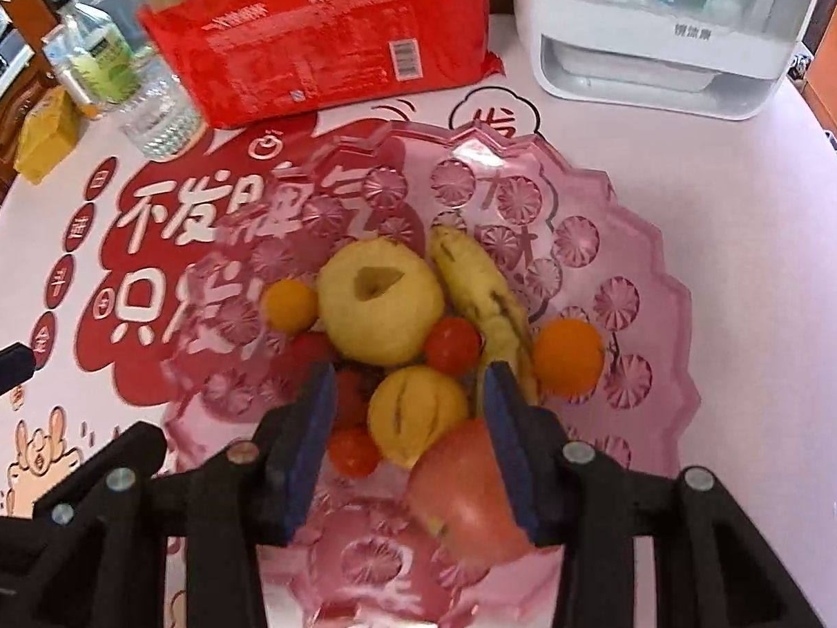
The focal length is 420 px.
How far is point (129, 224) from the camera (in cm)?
34.7
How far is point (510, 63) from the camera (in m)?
0.366
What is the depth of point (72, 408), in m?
0.265
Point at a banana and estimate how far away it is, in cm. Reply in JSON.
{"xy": [481, 296], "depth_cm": 21.8}
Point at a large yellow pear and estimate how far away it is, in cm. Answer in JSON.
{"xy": [381, 299], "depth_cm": 20.7}
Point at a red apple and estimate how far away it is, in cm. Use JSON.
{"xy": [454, 486], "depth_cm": 14.2}
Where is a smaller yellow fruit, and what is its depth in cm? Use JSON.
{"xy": [289, 305], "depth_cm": 22.4}
